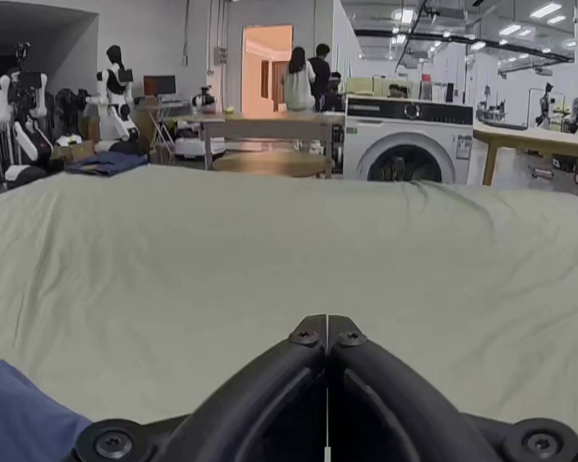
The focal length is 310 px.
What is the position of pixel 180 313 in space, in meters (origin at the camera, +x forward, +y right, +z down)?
(0.381, -0.141, 0.109)

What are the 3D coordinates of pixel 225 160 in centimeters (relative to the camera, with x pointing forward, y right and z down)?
(197.4, -42.1, -45.2)

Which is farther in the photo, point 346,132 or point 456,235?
point 346,132

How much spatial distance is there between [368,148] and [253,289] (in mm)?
1051

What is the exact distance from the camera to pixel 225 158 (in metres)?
2.059

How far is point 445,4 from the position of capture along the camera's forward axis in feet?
20.484

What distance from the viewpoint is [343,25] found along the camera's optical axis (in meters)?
6.102

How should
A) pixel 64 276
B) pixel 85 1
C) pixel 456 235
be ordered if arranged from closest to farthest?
1. pixel 64 276
2. pixel 456 235
3. pixel 85 1

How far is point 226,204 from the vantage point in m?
0.759

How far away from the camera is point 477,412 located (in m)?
0.225

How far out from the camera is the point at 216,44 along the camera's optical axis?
5.491 meters

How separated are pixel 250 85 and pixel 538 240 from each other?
7.031m

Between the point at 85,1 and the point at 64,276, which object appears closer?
the point at 64,276

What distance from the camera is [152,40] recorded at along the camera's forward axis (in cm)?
475.8

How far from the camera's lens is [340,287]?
436mm

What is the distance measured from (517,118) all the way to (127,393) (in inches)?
322.42

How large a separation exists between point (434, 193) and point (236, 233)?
569 mm

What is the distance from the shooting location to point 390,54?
22.450 feet

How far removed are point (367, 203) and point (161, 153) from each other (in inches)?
168.70

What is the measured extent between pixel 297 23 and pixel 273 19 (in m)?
0.524

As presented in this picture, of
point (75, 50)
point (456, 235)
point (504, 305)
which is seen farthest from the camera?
point (75, 50)

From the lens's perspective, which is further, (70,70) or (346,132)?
(70,70)

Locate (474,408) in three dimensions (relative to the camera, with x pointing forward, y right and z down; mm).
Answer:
(230, 167, 177)
